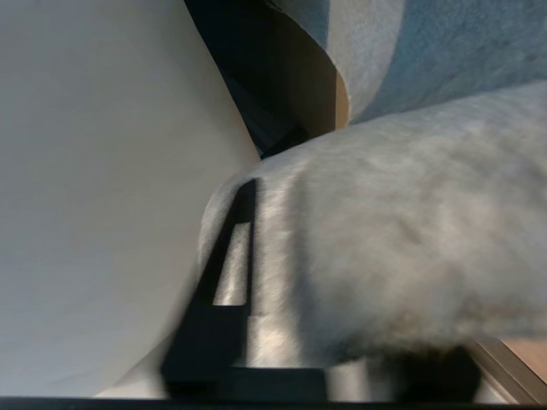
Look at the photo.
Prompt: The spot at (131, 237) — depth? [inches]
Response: 15.0

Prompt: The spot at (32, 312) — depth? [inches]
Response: 14.4

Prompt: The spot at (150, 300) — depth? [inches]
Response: 20.5

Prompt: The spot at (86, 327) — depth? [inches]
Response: 18.3

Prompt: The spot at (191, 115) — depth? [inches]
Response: 12.6

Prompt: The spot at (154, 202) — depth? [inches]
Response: 14.3

